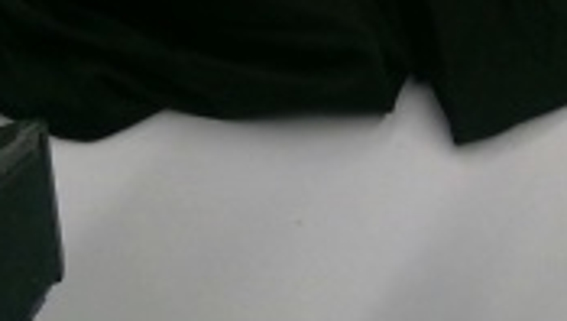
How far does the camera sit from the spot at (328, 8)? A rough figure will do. 22 centimetres.
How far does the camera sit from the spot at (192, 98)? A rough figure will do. 23 centimetres.
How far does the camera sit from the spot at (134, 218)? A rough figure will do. 21 centimetres.
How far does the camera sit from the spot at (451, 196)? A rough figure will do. 22 centimetres.
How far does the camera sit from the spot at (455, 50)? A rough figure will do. 22 centimetres.
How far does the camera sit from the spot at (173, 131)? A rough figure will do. 23 centimetres.
